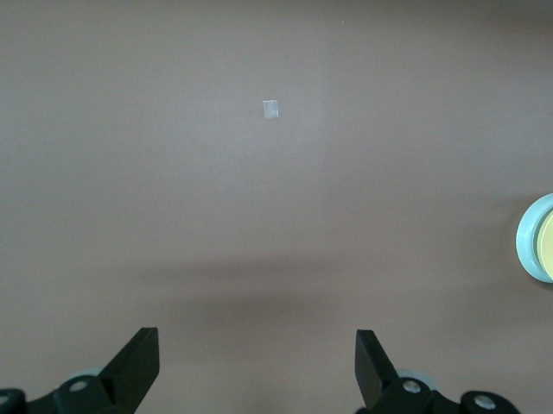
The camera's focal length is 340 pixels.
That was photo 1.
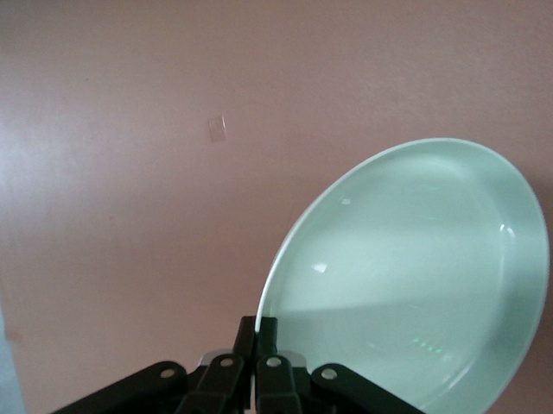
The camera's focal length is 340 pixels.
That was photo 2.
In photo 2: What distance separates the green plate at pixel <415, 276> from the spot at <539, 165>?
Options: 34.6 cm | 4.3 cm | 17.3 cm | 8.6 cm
17.3 cm
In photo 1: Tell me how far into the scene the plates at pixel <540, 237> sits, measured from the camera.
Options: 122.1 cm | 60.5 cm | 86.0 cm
60.5 cm
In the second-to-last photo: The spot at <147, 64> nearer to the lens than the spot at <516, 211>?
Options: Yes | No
Yes
